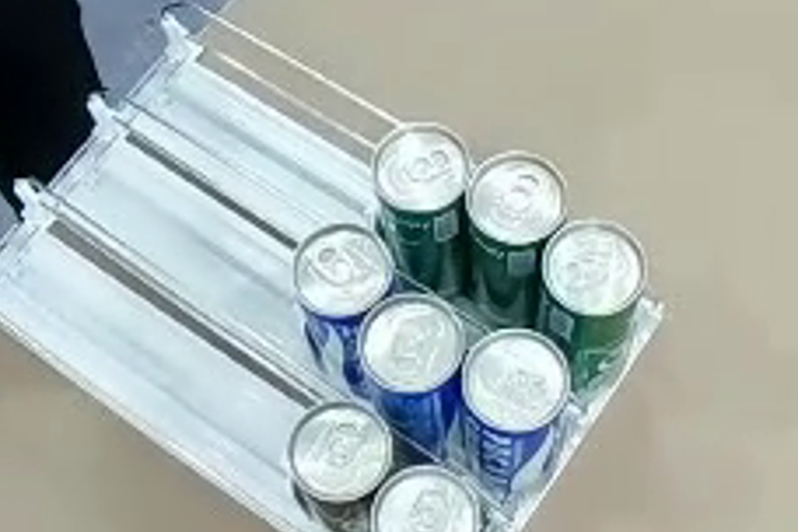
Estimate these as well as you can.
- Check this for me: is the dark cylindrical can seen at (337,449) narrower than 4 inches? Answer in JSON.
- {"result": true}
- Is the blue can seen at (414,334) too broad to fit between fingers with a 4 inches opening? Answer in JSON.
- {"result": false}
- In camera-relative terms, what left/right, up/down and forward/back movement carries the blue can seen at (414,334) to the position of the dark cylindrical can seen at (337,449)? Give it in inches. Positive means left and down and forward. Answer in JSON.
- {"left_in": 1.5, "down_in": 2.2, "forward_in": -0.2}
